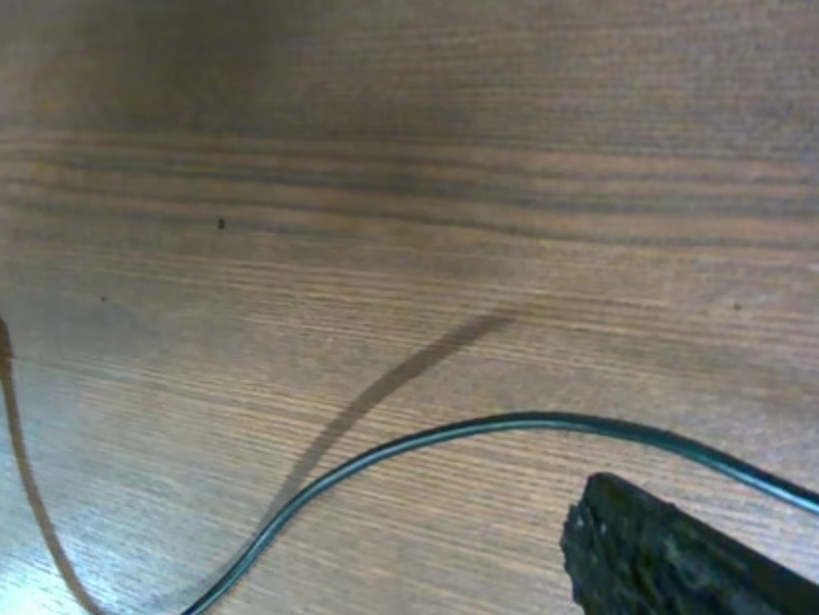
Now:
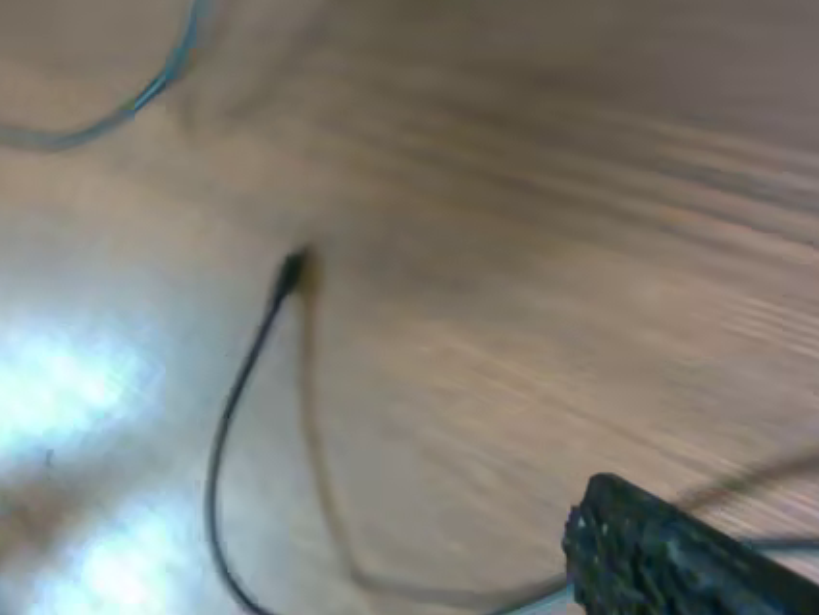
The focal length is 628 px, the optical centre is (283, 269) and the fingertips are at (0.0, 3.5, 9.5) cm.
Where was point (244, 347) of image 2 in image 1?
out of view
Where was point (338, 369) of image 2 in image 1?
[39, 424]
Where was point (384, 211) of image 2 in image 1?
[48, 266]
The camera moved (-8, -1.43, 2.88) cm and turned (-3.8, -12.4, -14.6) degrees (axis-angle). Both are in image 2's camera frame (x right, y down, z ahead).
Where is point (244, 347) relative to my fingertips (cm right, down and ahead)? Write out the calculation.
Match in image 1: out of view, so can't triangulate
Depth: about 29.5 cm
Right of the camera = (x - centre x) * depth / focal length = (244 - 283) * 29.5 / 628 = -1.8 cm
Down from the camera = (y - centre y) * depth / focal length = (347 - 269) * 29.5 / 628 = 3.7 cm
Offset = (right, down, depth) - fingertips = (-1.8, 3.7, 29.5) - (0.0, 3.5, 9.5) = (-1.8, 0.2, 20.0) cm
Between the fingers? no
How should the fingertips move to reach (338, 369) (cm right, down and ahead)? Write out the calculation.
Match in image 1: (39, 424)
Lens distortion: small
With the camera's turn undone = (39, 424) rotated by (3.8, 12.4, 14.6) degrees = (163, 328)
Shift in x = 163 - 338 = -175 px
Pixels from centre = 163 - 283 = -120 px
Depth = (focal length * move right - pixels from centre * move ahead) / shift = (628 * (-8) - (-120) * 2.88) / (-175) = (-5024 - (-345.6)) / (-175) = -4678.4 / (-175) = 26.7 cm
Right of the camera = (x - centre x) * depth / focal length = (338 - 283) * 26.7 / 628 = 2.3 cm
Down from the camera = (y - centre y) * depth / focal length = (369 - 269) * 26.7 / 628 = 4.3 cm
Offset = (right, down, depth) - fingertips = (2.3, 4.3, 26.7) - (0.0, 3.5, 9.5) = (2.3, 0.8, 17.2) cm
Between the fingers? no
